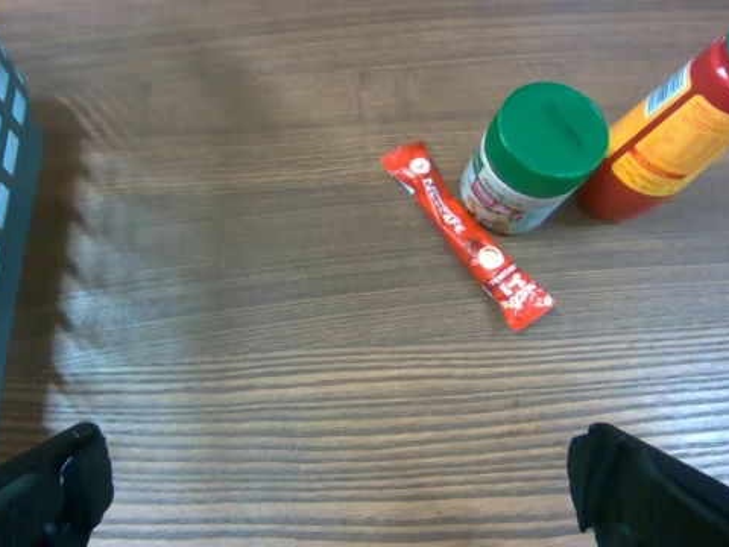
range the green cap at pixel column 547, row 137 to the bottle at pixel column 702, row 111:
79 millimetres
